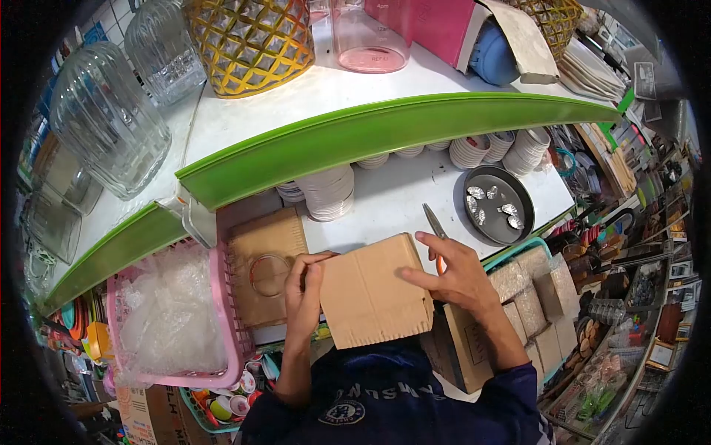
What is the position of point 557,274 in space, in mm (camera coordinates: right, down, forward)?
(513, 140, 413)

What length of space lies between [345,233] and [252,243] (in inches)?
7.54

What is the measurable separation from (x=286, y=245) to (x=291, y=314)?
158mm

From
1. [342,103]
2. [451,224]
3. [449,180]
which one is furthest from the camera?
[449,180]

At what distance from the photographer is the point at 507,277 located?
1.641 feet

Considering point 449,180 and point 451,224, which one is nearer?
point 451,224

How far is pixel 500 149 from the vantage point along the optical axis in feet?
1.595

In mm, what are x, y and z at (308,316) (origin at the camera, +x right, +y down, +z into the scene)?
(-68, 125, 272)

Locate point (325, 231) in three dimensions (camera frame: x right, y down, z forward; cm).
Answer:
(-7.3, 2.4, 47.6)

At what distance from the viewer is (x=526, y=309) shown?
0.457 m

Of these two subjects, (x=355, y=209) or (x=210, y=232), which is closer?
(x=210, y=232)

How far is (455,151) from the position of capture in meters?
0.509

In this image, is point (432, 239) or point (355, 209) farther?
point (355, 209)

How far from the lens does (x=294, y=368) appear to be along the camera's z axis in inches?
11.29

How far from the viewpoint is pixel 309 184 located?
38.5 centimetres

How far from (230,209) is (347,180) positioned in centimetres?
27.0

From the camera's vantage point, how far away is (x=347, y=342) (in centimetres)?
26.4

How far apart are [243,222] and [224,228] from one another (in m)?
0.046

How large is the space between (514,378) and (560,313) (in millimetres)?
292

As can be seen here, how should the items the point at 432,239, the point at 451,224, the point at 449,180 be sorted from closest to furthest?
the point at 432,239, the point at 451,224, the point at 449,180

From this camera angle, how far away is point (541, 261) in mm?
510

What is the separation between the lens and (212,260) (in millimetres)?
304

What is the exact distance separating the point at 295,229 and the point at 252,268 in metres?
0.112
